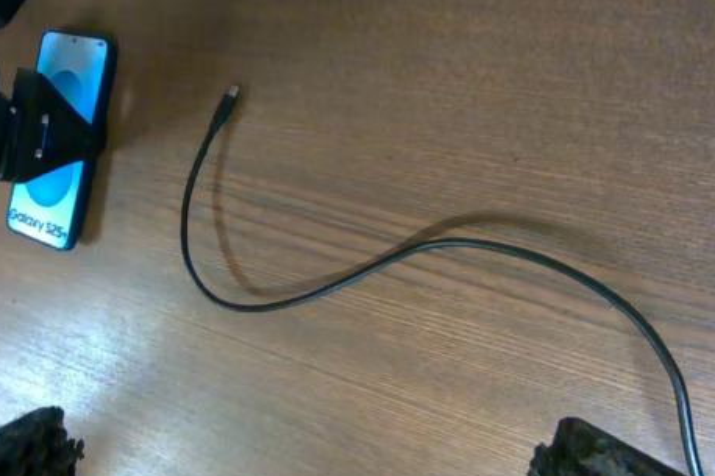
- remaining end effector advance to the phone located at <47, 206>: 286 millimeters
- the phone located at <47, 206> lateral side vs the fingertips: left
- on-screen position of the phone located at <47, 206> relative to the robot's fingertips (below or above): above
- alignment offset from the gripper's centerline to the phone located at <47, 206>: 201 millimeters to the left, then 55 millimeters down
